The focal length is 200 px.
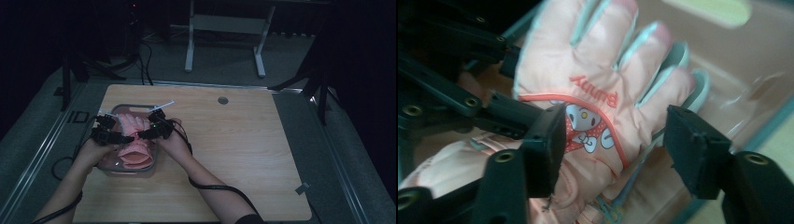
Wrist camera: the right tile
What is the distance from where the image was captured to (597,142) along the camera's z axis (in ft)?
0.421

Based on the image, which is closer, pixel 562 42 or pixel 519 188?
pixel 519 188

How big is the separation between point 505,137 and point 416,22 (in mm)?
88

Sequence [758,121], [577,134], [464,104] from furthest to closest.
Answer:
[758,121], [577,134], [464,104]

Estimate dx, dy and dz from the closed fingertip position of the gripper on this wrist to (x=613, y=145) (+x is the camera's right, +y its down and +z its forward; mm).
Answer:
(2, 15, 17)

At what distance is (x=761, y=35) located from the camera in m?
0.142

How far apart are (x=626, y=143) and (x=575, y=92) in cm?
4.6

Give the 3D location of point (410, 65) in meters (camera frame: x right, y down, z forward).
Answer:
(-0.087, -0.022, 0.095)

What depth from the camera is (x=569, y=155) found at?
11.3 centimetres

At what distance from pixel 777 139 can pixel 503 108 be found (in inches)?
7.87

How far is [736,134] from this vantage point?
0.171 m

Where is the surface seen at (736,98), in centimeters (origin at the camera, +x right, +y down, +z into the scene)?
(12.7, -1.2, 18.1)

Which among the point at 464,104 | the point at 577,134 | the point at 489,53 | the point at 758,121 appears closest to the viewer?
the point at 464,104

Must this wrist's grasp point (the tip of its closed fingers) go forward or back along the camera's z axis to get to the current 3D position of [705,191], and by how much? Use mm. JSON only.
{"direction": "back", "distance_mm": 44}

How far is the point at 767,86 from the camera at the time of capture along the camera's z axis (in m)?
0.162

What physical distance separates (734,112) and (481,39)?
0.210 meters

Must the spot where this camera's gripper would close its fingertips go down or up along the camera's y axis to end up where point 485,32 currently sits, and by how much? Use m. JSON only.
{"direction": "up", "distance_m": 0.062}

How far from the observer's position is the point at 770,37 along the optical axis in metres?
0.138

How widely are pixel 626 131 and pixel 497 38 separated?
0.113 meters

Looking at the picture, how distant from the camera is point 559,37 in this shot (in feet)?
0.419

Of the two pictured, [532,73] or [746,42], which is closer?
[532,73]

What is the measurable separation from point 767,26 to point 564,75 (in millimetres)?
139

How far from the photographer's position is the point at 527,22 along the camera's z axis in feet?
0.610

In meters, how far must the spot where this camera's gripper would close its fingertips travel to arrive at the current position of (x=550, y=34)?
0.069

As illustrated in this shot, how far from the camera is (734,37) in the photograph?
159mm

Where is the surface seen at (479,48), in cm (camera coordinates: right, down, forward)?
(-8.2, -4.5, 14.3)

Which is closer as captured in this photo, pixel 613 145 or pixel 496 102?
pixel 496 102
